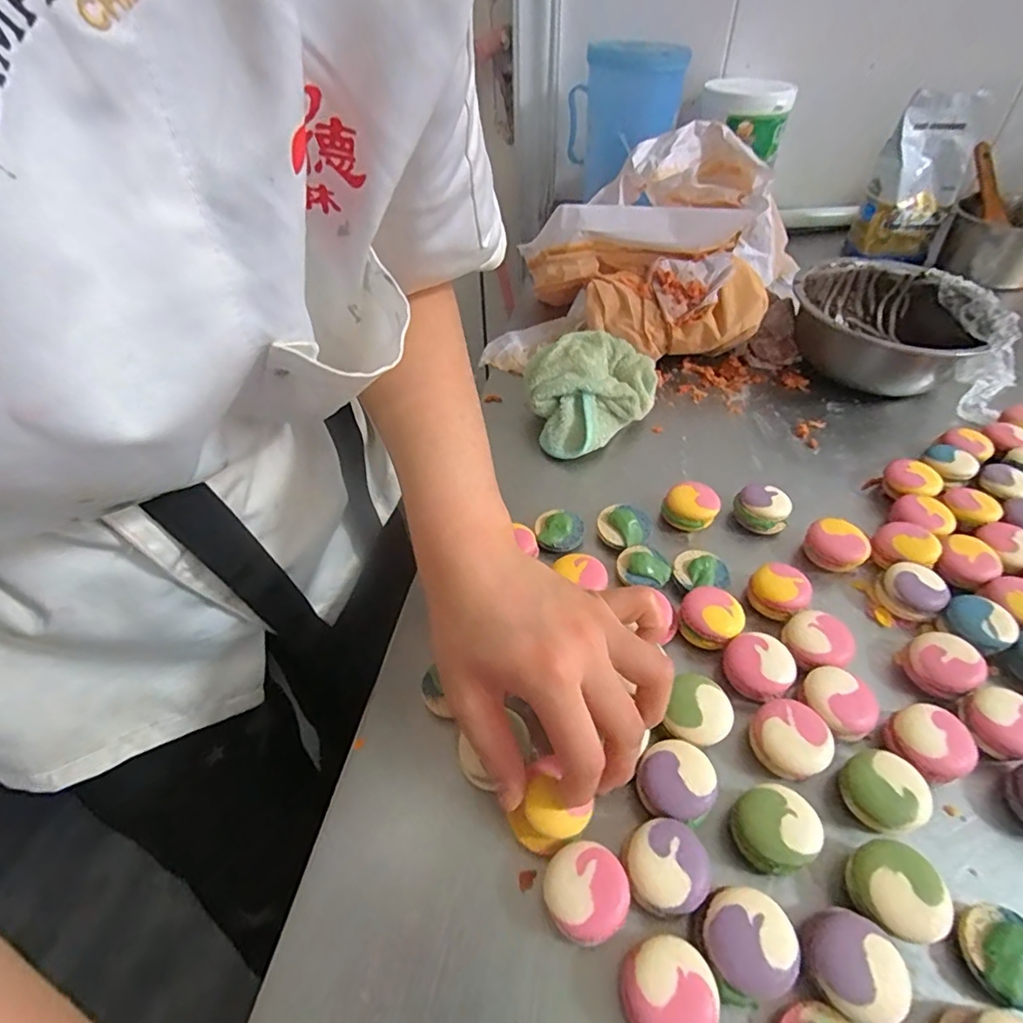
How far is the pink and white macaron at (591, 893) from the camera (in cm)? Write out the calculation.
Endpoints: (587, 840), (588, 946)
Physical size ≈ 4.8 cm
Apparent size = √((588 - 587)² + (946 - 840)²) = 106 px
Focal length ≈ 560 px
Depth = focal length × physical size / apparent size = 560 × 4.8 / 106 = 25.4 cm
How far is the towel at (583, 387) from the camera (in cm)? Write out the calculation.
Endpoints: (525, 383), (658, 383)
Physical size ≈ 11.7 cm
Apparent size = 658 - 525 = 133 px
Depth = focal length × physical size / apparent size = 560 × 11.7 / 133 = 49.3 cm
